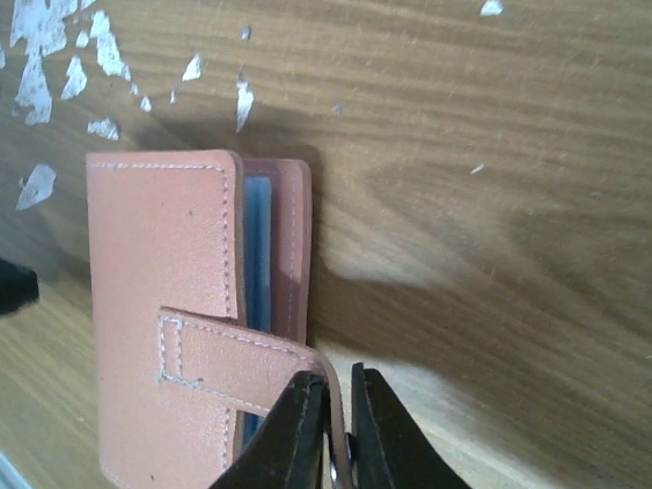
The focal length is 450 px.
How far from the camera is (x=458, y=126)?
10.2 centimetres

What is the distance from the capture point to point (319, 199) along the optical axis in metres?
0.123

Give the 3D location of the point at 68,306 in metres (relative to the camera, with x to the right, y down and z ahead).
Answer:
(-0.110, 0.027, 0.195)

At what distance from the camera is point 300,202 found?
0.119 m

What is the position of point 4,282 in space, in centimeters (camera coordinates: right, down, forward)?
(-12.6, 1.5, 17.9)

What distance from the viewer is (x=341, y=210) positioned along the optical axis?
120mm

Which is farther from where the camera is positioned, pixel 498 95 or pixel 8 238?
pixel 8 238

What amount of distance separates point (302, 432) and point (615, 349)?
0.066 meters

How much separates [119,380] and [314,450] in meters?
0.096

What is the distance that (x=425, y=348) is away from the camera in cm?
11.2

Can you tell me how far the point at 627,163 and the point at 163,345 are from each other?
0.389ft

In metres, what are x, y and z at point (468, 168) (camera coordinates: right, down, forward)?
(0.032, -0.017, 0.102)

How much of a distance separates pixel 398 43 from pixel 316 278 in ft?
0.210

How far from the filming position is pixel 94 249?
0.141 metres

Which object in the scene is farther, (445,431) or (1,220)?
(1,220)

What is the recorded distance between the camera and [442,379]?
0.110 meters

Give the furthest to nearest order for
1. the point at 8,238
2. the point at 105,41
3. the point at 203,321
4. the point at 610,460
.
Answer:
the point at 8,238 > the point at 105,41 > the point at 203,321 > the point at 610,460

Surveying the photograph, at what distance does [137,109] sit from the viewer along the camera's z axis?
0.159 meters

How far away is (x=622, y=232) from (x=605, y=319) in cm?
1.8

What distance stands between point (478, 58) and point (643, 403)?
0.079 metres

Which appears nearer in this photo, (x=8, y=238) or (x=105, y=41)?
(x=105, y=41)

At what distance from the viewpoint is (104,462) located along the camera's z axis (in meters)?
0.155

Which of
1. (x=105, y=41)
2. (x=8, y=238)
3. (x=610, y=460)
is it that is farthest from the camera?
(x=8, y=238)
